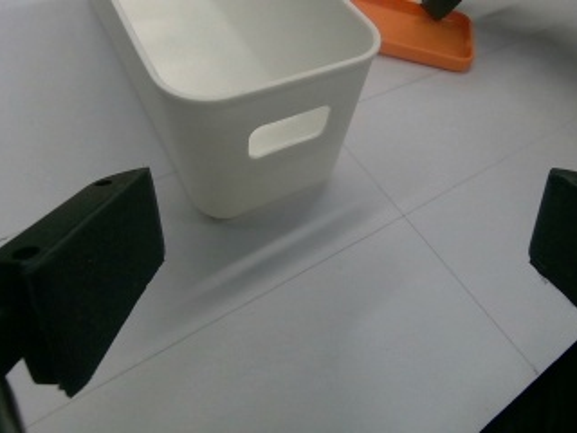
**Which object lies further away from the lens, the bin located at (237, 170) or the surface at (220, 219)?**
surface at (220, 219)

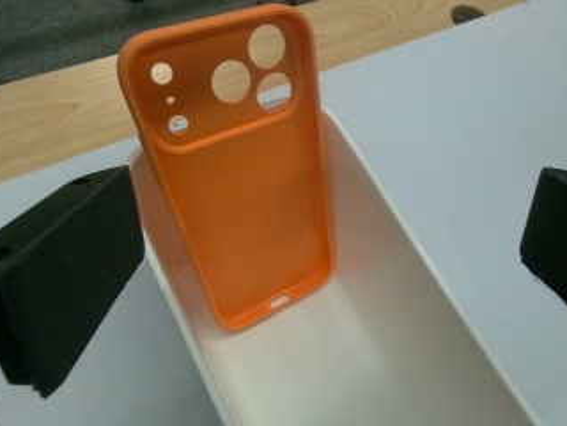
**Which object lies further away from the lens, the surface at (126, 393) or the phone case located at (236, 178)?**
surface at (126, 393)

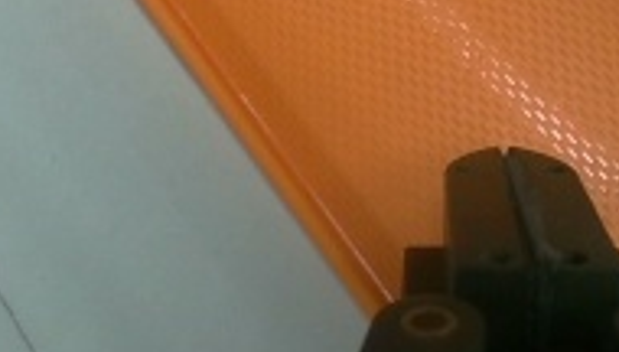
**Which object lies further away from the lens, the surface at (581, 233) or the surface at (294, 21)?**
surface at (294, 21)

